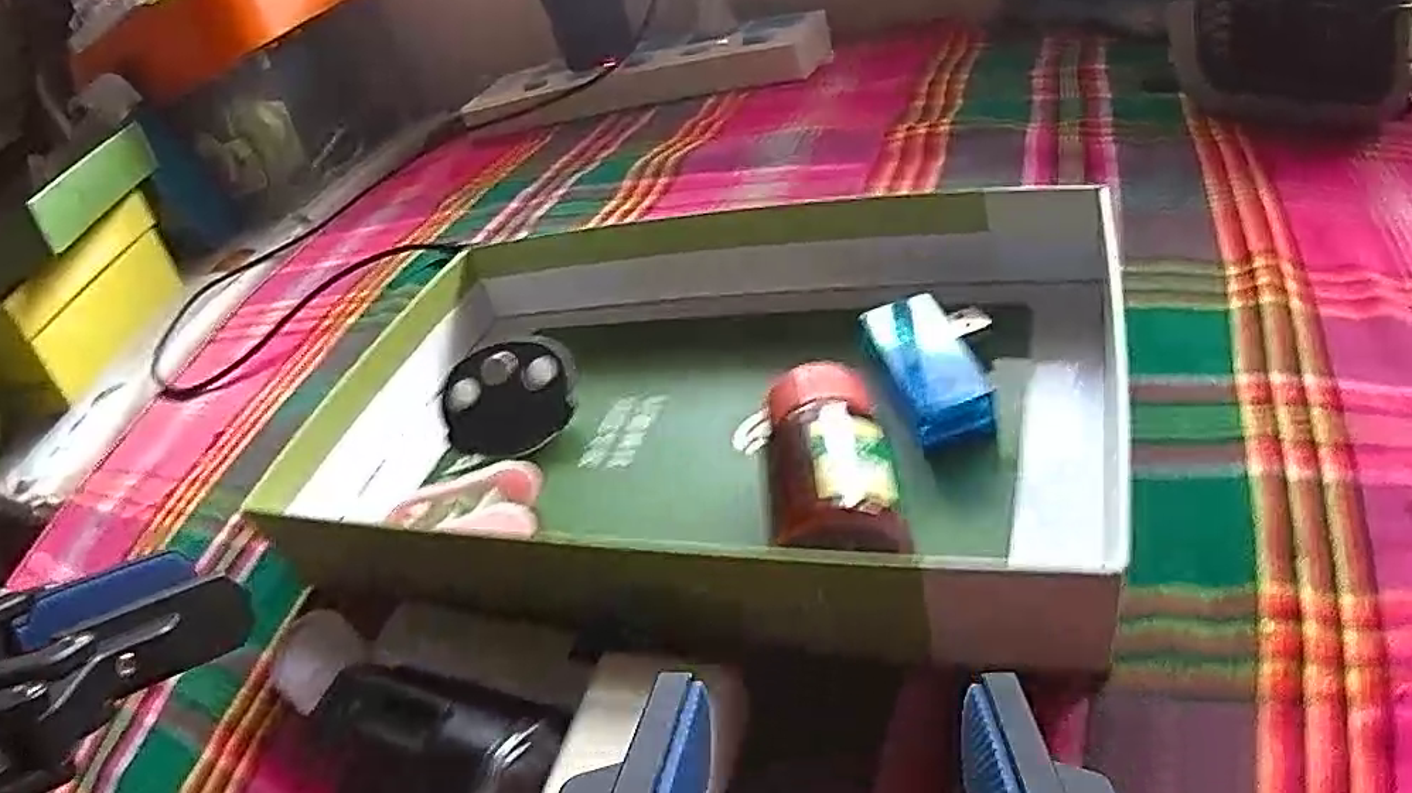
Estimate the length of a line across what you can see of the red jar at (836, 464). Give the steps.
Physical size ≈ 3.0 cm
Edges: (769, 489), (891, 445)
Apparent size = √((891 − 769)² + (489 − 445)²) = 130 px
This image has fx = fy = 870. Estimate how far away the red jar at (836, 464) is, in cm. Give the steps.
Depth = focal length × physical size ÷ apparent size = 870 × 3.0 ÷ 130 = 20.1 cm
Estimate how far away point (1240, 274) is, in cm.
26.2
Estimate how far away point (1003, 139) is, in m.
0.367
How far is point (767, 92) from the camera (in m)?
0.475
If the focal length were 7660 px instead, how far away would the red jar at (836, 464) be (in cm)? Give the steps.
Depth = focal length × physical size ÷ apparent size = 7660 × 3.0 ÷ 130 = 176.8 cm
